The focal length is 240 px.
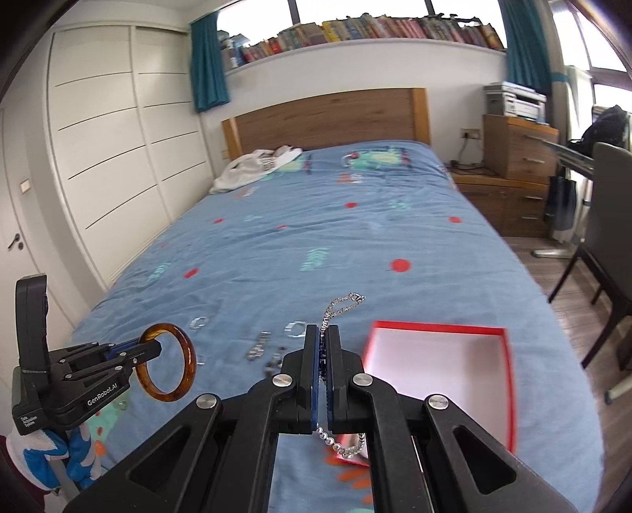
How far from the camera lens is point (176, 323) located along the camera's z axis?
45.6cm

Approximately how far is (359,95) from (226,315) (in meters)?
1.631

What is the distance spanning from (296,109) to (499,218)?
1.614 meters

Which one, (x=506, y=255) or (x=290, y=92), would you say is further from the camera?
(x=290, y=92)

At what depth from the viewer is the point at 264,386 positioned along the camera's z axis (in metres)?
0.072

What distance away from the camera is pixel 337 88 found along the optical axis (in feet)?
4.528

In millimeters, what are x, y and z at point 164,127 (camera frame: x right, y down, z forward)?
(-1144, -1039, 1277)

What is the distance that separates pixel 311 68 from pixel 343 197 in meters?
1.258

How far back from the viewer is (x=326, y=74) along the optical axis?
1326 mm

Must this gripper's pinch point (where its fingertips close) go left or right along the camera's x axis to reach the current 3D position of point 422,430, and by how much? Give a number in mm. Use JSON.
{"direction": "right", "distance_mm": 31}

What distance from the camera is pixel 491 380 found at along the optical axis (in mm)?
251

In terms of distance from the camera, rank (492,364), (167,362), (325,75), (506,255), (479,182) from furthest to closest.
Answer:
(325,75) → (479,182) → (506,255) → (167,362) → (492,364)

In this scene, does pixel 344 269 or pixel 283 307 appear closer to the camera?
pixel 283 307

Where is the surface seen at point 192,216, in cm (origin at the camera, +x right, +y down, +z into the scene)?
(-66.0, -26.9, 109.7)

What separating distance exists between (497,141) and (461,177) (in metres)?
0.449

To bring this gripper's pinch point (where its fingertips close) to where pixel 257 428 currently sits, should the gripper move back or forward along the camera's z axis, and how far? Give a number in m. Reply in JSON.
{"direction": "back", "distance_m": 0.076}

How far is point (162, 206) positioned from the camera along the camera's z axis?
137.7 centimetres

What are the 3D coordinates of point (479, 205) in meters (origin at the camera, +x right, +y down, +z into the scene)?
(1.021, -0.418, 1.300)

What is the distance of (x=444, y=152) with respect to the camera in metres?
1.492

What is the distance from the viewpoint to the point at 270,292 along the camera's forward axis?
49.5cm

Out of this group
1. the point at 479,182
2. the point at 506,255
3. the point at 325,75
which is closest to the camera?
the point at 506,255

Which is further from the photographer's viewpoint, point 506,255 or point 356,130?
point 356,130

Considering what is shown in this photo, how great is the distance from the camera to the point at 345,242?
62.2cm

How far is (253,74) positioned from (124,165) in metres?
1.167

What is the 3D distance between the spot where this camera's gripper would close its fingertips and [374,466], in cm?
8.6

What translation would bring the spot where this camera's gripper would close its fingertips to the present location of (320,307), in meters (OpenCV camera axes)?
(-0.002, 0.032, 0.312)

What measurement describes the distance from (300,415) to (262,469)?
0.024 meters
